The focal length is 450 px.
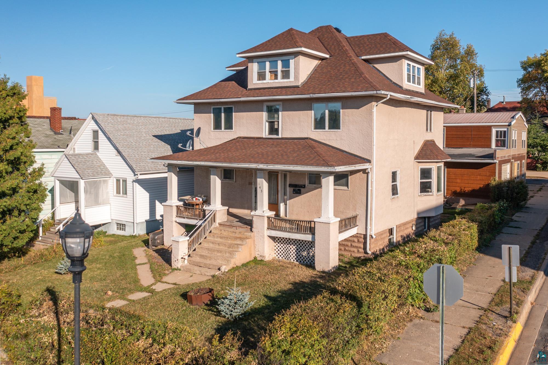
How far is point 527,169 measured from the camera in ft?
169

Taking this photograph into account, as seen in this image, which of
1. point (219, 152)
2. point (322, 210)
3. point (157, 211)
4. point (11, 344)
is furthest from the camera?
point (157, 211)

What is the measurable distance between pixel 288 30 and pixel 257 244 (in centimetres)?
951

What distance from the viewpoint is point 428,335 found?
10.7 m

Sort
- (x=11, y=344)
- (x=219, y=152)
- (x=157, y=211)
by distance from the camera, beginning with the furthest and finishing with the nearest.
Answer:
(x=157, y=211)
(x=219, y=152)
(x=11, y=344)

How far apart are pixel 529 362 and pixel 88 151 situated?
75.9 feet

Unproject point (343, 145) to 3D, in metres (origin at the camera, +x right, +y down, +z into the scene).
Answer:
(2.78, -1.49, 18.30)

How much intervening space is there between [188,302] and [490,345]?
806cm

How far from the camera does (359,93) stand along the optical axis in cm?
1705

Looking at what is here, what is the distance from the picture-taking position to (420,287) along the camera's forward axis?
12.1 metres

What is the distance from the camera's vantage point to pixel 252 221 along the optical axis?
62.6ft

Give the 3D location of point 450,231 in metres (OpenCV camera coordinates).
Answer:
(6.21, 1.74, 16.03)

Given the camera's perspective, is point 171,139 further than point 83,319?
Yes

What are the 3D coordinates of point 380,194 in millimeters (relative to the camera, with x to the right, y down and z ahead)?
(4335, 505, 18422)

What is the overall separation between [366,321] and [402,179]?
38.2 feet

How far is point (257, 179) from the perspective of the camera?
58.0 feet

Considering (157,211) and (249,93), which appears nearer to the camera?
(249,93)

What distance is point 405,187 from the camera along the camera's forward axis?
20562 mm

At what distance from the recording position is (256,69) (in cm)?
2014

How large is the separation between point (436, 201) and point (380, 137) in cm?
621

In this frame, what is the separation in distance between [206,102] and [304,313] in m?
14.3

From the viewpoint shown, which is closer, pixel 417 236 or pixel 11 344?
pixel 11 344

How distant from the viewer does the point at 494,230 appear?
71.9 ft
